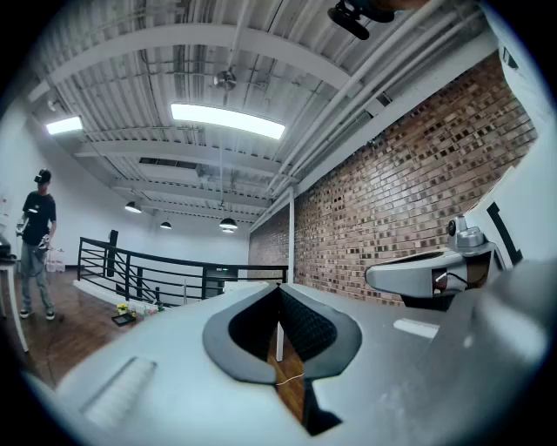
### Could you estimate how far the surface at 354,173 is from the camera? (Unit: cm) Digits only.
141.0

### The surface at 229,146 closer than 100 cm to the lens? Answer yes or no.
No.

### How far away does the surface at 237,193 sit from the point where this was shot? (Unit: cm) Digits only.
411.9

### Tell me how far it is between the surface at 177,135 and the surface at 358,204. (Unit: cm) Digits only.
301.5

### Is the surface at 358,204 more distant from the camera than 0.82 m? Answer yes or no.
Yes.

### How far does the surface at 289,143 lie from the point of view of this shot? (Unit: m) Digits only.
2.135

